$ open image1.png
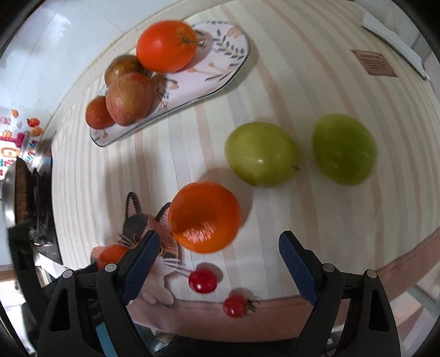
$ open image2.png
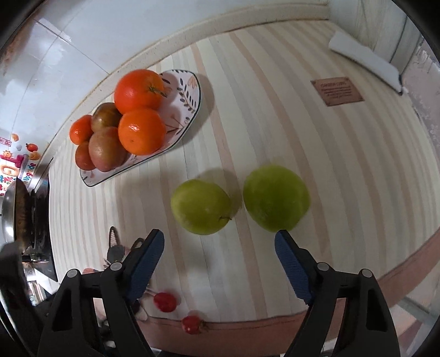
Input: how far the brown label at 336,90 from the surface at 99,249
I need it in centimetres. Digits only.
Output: 46.6
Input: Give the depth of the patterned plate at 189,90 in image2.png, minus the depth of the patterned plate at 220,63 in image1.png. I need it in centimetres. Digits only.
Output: 4.4
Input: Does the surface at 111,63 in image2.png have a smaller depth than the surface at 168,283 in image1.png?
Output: no
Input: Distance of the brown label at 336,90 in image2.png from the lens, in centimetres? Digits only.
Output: 16.6
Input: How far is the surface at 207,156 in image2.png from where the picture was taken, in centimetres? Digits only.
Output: 20.5
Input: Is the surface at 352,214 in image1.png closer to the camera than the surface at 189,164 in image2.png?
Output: yes
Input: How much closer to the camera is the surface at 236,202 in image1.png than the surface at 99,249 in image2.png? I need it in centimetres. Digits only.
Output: 10.1
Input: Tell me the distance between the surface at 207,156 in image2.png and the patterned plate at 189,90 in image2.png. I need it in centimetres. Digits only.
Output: 10.3
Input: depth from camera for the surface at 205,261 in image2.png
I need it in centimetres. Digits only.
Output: 18.4
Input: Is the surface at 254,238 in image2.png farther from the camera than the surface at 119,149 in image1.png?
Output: no
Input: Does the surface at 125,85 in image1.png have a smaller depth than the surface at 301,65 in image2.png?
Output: yes
